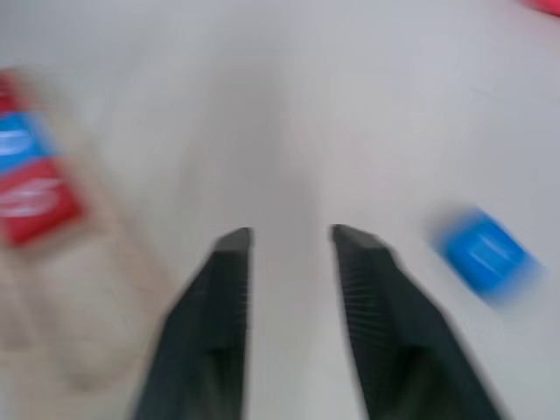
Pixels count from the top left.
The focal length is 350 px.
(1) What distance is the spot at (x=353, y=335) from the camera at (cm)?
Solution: roughly 8.5 cm
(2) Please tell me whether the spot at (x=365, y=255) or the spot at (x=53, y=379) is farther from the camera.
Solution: the spot at (x=53, y=379)
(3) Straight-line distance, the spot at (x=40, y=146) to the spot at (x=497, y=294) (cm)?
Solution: roughly 20.7 cm
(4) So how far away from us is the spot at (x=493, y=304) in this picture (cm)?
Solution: roughly 14.8 cm
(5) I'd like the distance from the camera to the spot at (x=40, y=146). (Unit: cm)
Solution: roughly 15.6 cm
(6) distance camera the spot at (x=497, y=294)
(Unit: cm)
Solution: roughly 13.7 cm
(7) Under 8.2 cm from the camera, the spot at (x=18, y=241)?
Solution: nope
